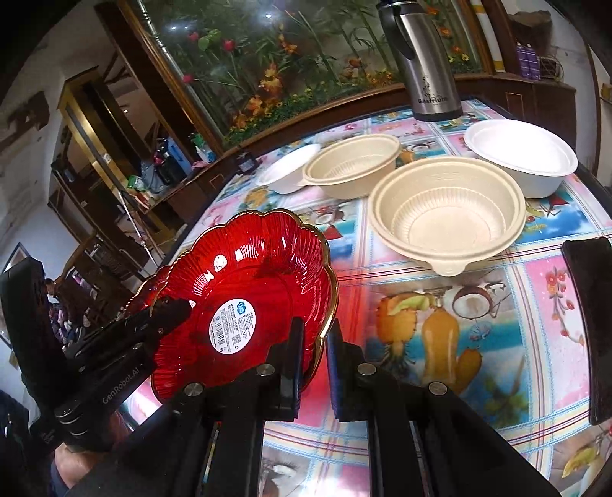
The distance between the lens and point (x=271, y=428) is one hundred forty-eight millimetres.
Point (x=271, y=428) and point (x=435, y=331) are one hundred forty-six millimetres apart.
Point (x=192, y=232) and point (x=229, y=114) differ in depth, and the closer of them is point (x=192, y=232).
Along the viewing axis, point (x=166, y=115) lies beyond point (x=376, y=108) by one hundred seventy-seven millimetres.
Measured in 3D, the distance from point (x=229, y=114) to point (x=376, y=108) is nine hundred forty-five millimetres.
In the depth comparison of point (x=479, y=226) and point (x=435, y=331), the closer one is point (x=435, y=331).
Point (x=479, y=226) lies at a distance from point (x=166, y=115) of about one thousand nine hundred five millimetres.
